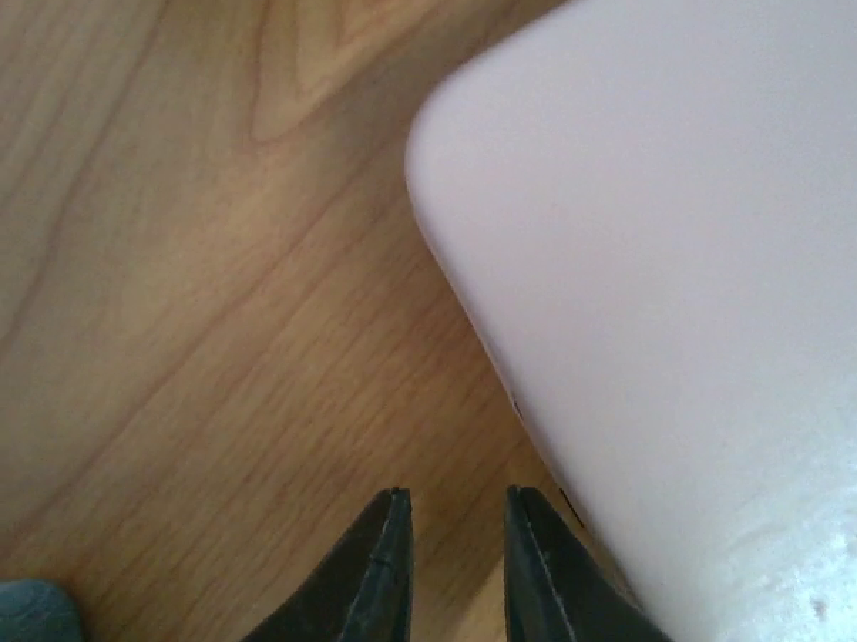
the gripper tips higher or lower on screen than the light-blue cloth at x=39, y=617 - higher
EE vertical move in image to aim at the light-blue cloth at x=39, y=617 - down
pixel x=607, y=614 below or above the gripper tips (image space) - below
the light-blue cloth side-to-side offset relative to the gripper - 7.1 cm left
